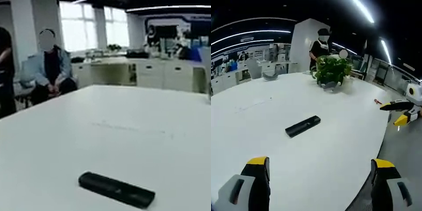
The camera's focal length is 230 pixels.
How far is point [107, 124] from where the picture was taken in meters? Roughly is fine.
0.7m
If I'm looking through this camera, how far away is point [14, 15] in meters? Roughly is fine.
4.1m
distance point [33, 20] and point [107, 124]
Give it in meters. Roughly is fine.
3.8m
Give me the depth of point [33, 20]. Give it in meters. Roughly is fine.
3.9m
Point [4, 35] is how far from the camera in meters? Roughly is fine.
2.7m
